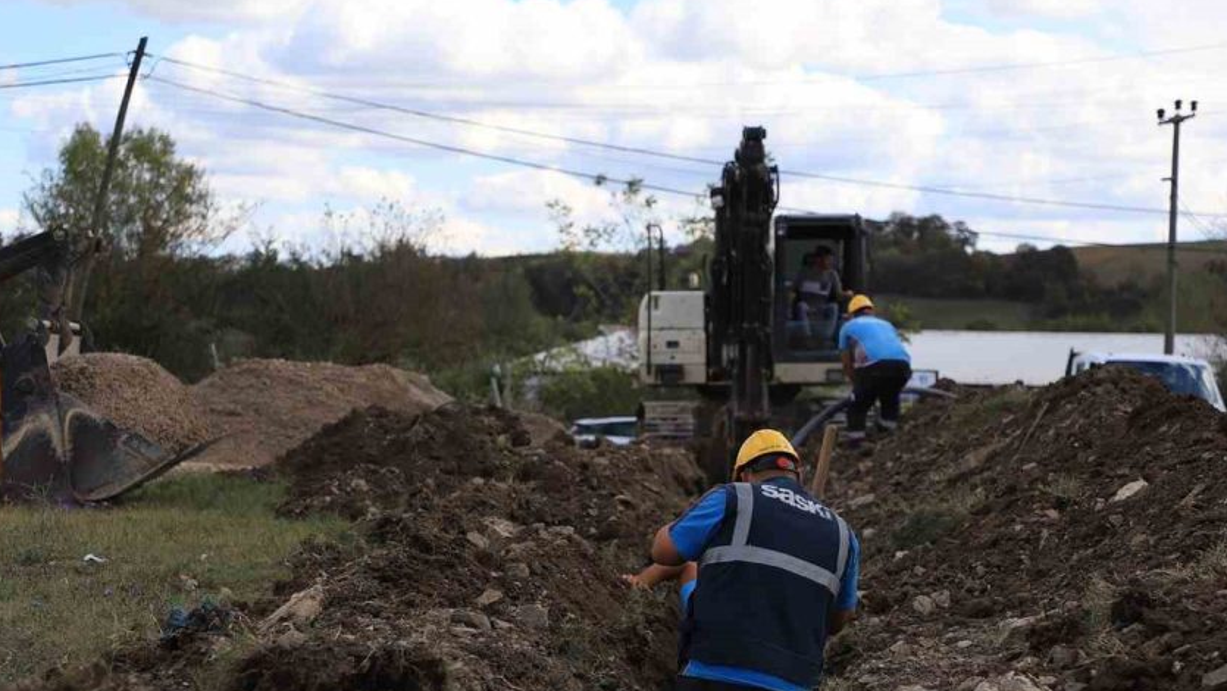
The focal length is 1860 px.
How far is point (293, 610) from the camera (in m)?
8.62
